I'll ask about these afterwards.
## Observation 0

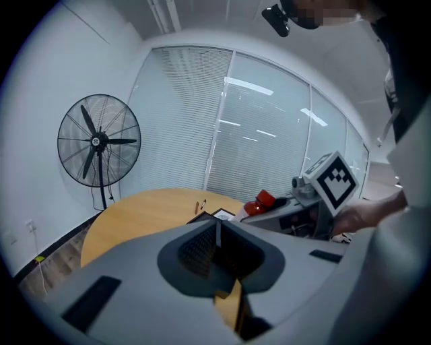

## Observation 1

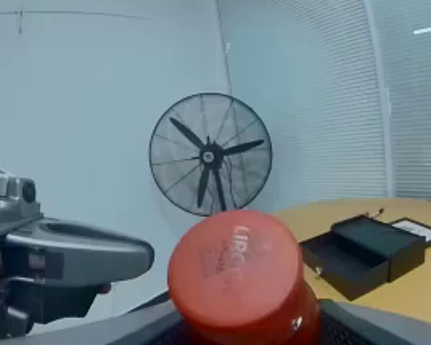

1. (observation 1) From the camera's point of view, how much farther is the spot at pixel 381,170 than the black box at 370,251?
approx. 58.2cm
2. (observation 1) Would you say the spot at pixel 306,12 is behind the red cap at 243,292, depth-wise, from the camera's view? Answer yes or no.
yes
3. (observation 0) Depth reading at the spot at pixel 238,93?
approx. 89.0cm
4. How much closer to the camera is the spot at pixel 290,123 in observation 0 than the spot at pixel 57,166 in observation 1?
41.5cm
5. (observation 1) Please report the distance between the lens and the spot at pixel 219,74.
approx. 186.5cm
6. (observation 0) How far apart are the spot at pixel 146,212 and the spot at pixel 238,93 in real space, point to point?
approx. 126.2cm
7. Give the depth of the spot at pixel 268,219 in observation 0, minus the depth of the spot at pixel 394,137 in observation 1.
-87.6cm
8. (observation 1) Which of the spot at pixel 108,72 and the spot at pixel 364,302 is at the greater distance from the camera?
the spot at pixel 108,72
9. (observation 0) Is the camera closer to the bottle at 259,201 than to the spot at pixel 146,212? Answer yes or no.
yes
